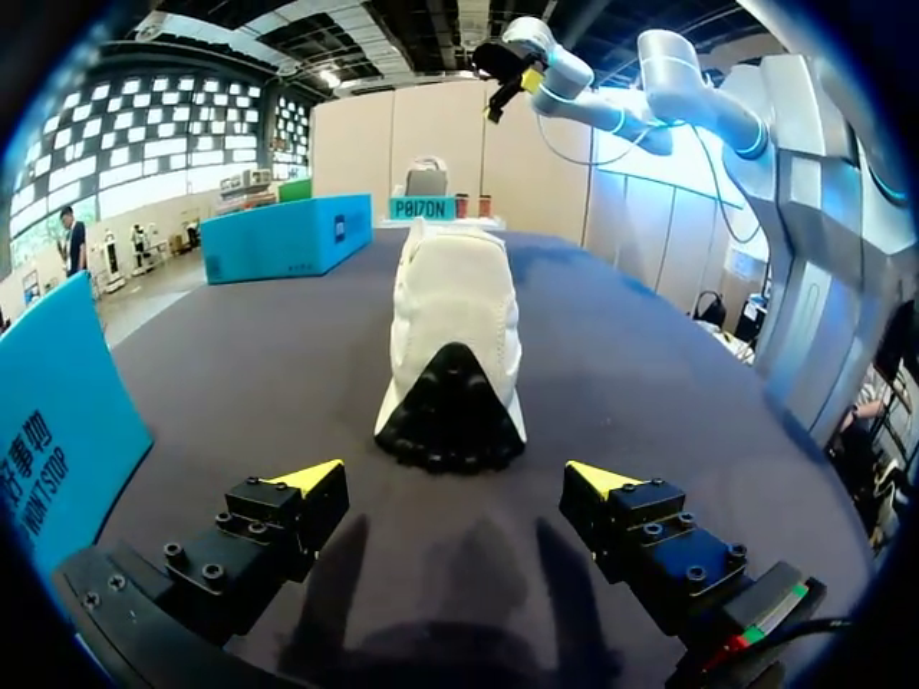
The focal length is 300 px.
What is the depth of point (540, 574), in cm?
10.7
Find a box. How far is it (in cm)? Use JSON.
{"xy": [297, 237], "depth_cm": 45.3}
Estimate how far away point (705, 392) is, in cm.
22.8
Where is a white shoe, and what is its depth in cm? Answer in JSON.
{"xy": [451, 412], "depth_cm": 14.4}
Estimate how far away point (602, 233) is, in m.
2.008
